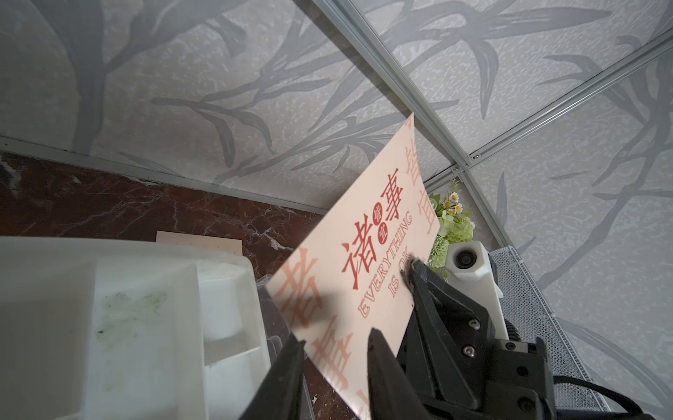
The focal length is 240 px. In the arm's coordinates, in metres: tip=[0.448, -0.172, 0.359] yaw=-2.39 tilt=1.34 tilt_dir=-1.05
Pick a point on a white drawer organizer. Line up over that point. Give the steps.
White drawer organizer: pixel (131, 327)
Spot straight below the gripper: (332, 342)
Error right in the image ≈ -0.053 m
Error up in the image ≈ 0.027 m
Image right, in the arm's axes = (cos(yaw), sin(yaw)) = (cos(-2.39), sin(-2.39)) = (-0.731, -0.683)
Image up, in the arm's axes = (-sin(yaw), cos(yaw)) = (0.683, -0.731)
Move = error right × image right + error up × image up = -0.053 × (-0.731, -0.683) + 0.027 × (0.683, -0.731) = (0.057, 0.016) m
Goal = tip + move = (0.448, -0.172) + (0.057, 0.016) = (0.505, -0.156) m
Length of the move = √(0.057² + 0.016²) = 0.059 m
Already lined up (within 0.02 m)? 0.059 ≥ 0.02, so no
